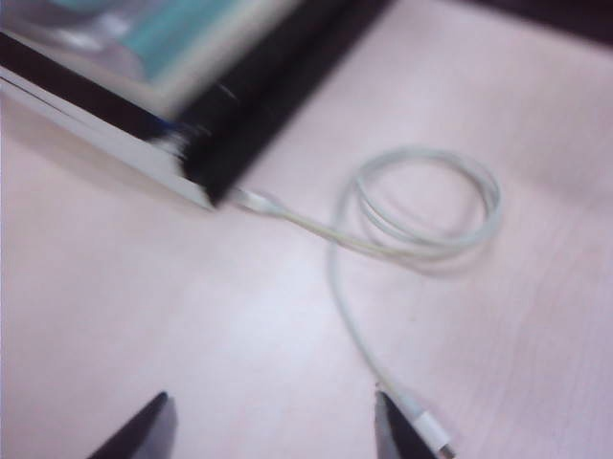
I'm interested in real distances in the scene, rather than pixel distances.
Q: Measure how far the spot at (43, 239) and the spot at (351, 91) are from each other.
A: Approx. 23.6 cm
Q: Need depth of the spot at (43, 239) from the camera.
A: Approx. 27.4 cm
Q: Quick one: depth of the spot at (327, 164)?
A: Approx. 30.0 cm
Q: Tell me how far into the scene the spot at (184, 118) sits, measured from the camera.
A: Approx. 25.7 cm
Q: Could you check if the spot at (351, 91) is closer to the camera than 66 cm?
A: Yes
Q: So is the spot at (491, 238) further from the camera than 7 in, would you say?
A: Yes
